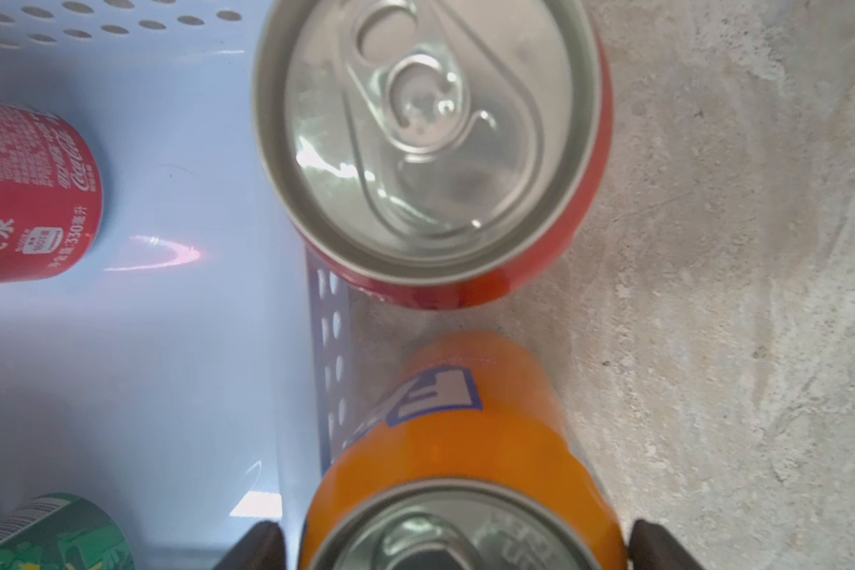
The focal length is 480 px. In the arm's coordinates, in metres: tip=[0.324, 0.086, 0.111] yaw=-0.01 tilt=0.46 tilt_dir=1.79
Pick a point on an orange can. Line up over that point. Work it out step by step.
Orange can: at (457, 447)
Spot straight below the gripper: (457, 544)
Offset right in the picture ≈ 0.002 m
Offset up in the picture ≈ 0.023 m
Picture right, in the arm's axes = (cos(yaw), sin(yaw)) = (cos(-0.01), sin(-0.01)) = (1.000, -0.010)
Picture up, in the arm's axes = (-sin(yaw), cos(yaw)) = (0.010, 1.000)
Move = offset right × picture right + offset up × picture up = 0.002 × (1.000, -0.010) + 0.023 × (0.010, 1.000) = (0.002, 0.023) m
Goal = tip + move = (0.324, 0.086) + (0.002, 0.023) = (0.326, 0.109) m
Distance to move = √(0.002² + 0.023²) = 0.023 m
Already lined up (within 0.02 m)? 0.023 ≥ 0.02, so no
